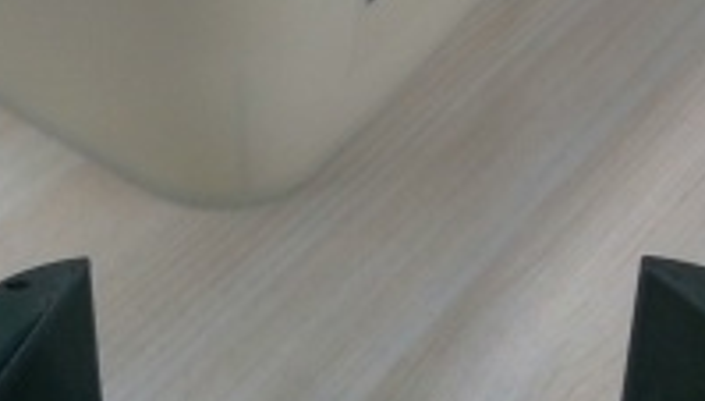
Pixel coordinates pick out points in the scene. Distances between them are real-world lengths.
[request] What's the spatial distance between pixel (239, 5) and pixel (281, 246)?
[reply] My estimate is 5.2 cm.
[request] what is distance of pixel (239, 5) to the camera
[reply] Its depth is about 12.2 cm.
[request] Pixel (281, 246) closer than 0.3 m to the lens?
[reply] Yes
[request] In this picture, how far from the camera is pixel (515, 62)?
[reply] The depth is 19.6 cm.
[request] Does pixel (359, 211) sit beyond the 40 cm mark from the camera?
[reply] No
